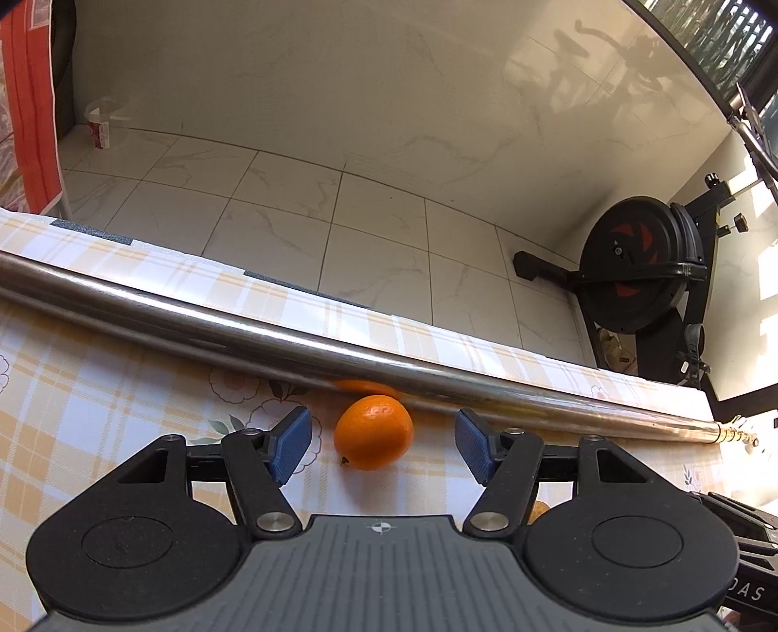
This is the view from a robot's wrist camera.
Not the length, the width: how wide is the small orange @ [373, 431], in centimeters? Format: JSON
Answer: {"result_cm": 3.7}
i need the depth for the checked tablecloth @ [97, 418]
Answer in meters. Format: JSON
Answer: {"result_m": 0.132}
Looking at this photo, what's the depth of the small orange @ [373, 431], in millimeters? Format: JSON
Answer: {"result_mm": 156}
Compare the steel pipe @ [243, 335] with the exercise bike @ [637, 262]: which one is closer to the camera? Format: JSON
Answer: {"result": "steel pipe"}
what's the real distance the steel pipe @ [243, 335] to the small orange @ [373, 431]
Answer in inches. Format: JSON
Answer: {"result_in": 3.0}
